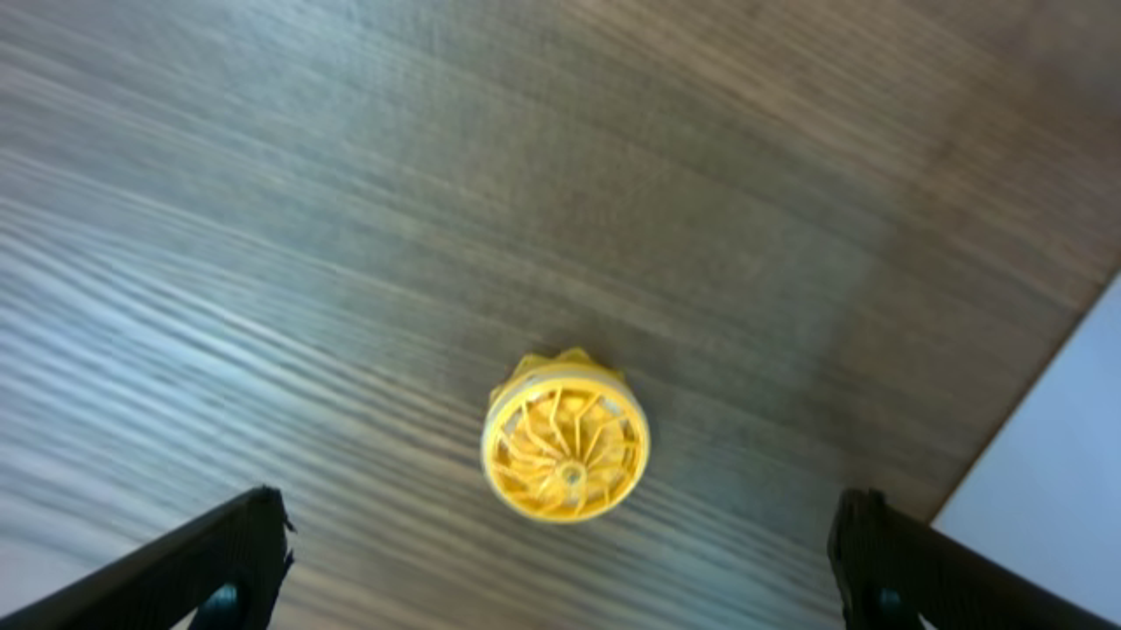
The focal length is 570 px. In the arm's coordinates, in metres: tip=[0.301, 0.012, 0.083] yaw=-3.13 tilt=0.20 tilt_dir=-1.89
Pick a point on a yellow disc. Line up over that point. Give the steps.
Yellow disc: pixel (566, 434)
Spot straight below the gripper: (542, 358)
Error right in the picture ≈ 0.008 m
Error up in the picture ≈ -0.021 m
Picture right, in the arm's axes = (cos(yaw), sin(yaw)) = (cos(-3.13), sin(-3.13)) = (-1.000, -0.012)
Picture up, in the arm's axes = (-sin(yaw), cos(yaw)) = (0.012, -1.000)
Move = error right * picture right + error up * picture up = 0.008 * (-1.000, -0.012) + (-0.021) * (0.012, -1.000) = (-0.008, 0.021) m
Goal = tip + move = (0.301, 0.012) + (-0.008, 0.021) = (0.293, 0.033) m
Length of the move = sqrt((-0.008)^2 + 0.021^2) = 0.022 m
Lined up to begin with (within 0.02 m)? 0.022 >= 0.02, so no
